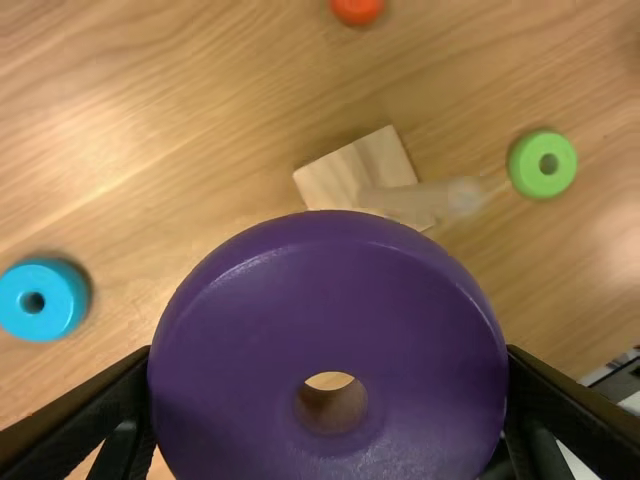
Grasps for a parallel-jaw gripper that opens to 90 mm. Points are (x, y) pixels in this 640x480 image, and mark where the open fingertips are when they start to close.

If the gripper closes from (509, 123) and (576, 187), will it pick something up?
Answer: Yes

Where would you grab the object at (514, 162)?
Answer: [[531, 121], [540, 209]]

